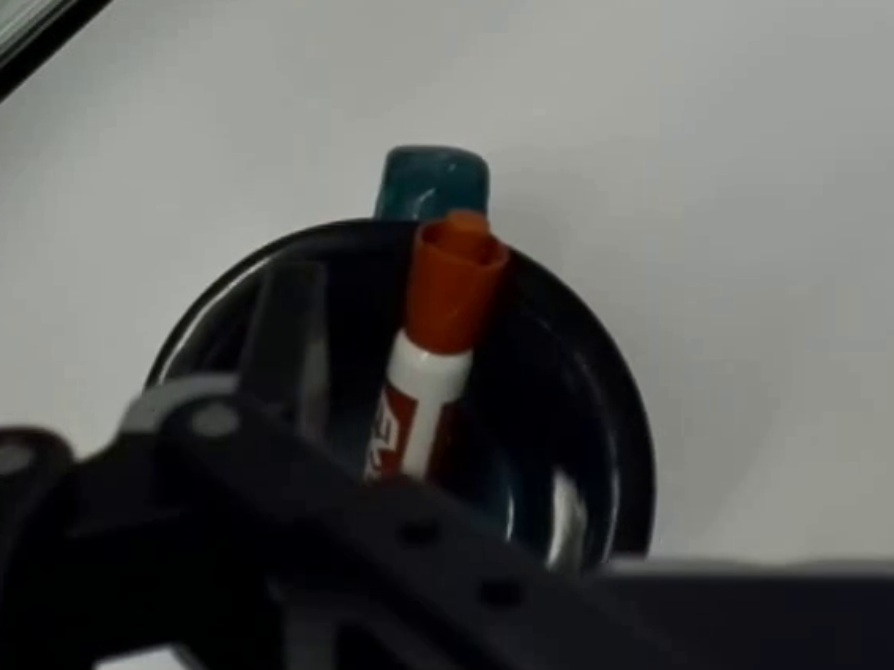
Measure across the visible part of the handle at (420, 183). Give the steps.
Physical span ≈ 2.5 cm
Edges: (380, 183), (489, 183)
Span in the image = 489 − 380 = 109 px
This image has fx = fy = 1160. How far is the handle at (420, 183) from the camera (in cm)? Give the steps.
Depth = focal length × physical span ÷ span in the image = 1160 × 2.5 ÷ 109 = 26.6 cm
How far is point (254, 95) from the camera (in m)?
0.354
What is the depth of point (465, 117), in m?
0.359
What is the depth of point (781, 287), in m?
0.351
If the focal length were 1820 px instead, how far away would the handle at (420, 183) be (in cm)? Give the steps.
Depth = focal length × physical span ÷ span in the image = 1820 × 2.5 ÷ 109 = 41.7 cm
